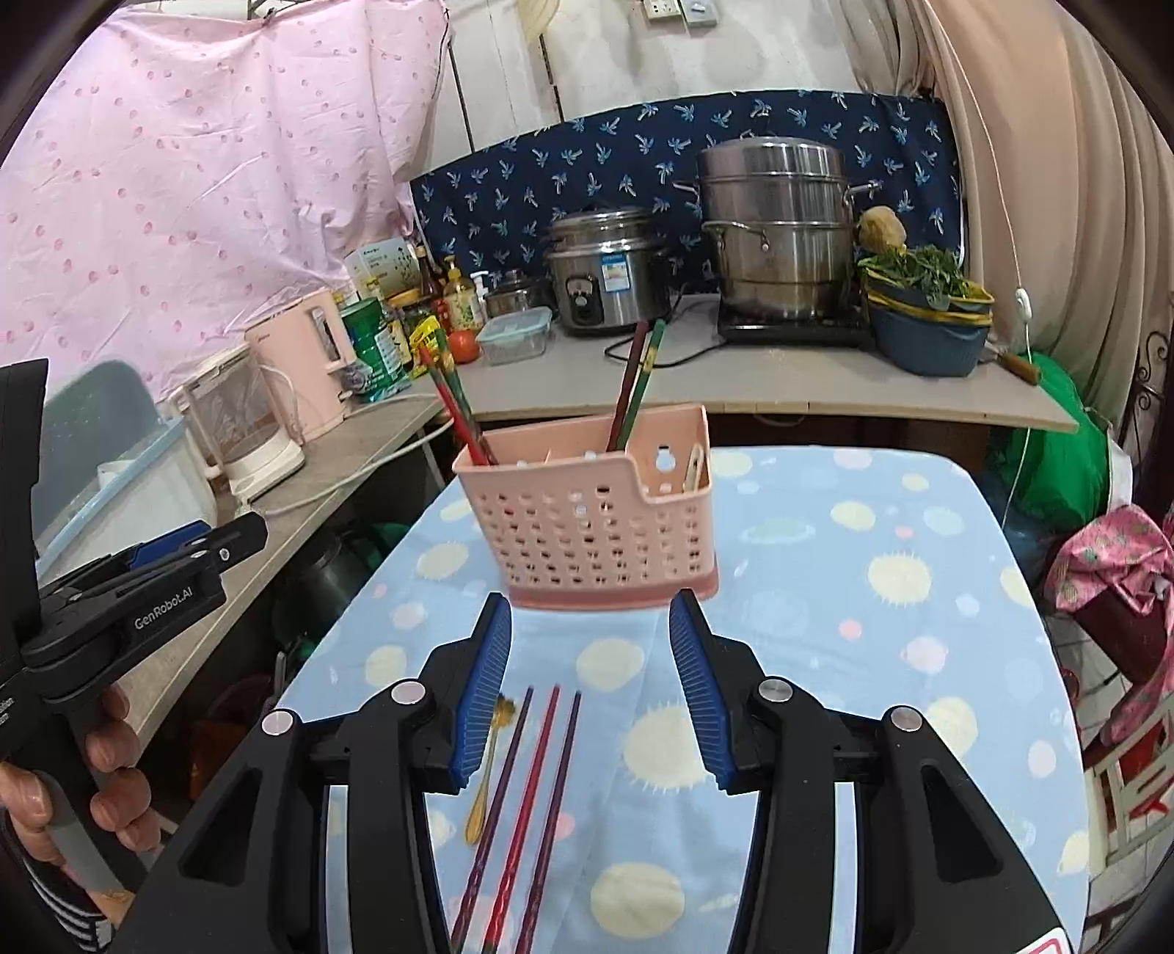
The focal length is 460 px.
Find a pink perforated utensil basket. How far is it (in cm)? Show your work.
Pixel: (585, 528)
Opposite edges: (482, 529), (710, 499)
Size in pixels = √((710 − 482)² + (529 − 499)²) = 230 px
Real size ≈ 17.9 cm
Distance = focal length × real size / size in pixels = 460 × 17.9 / 230 = 35.8 cm
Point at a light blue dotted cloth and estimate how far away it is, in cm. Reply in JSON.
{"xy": [874, 584], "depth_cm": 32.6}
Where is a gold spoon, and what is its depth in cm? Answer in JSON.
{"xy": [507, 717], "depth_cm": 30.4}
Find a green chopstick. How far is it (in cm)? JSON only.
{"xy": [625, 428], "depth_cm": 34.4}
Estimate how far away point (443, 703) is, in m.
0.08
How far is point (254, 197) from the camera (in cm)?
59.8
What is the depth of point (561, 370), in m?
0.78
